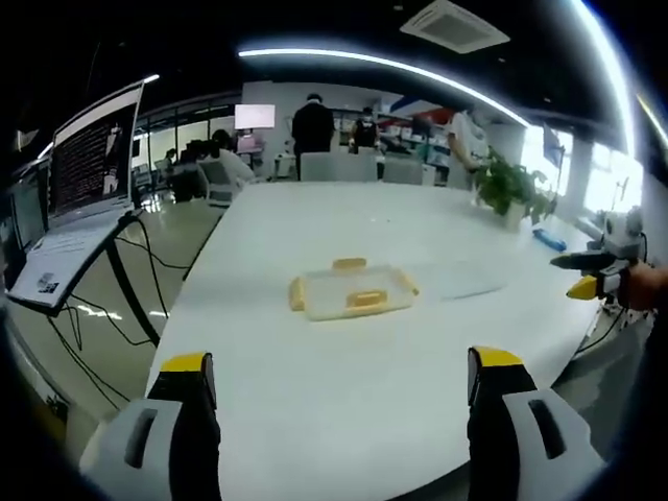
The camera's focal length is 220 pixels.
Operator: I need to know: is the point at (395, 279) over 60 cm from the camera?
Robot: no
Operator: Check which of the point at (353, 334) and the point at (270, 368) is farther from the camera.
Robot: the point at (353, 334)
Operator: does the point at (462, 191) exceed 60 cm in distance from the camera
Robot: yes
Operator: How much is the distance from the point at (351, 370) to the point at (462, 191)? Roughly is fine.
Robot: 145 cm
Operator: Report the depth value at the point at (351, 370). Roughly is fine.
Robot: 23 cm
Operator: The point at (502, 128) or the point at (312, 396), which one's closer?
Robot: the point at (312, 396)
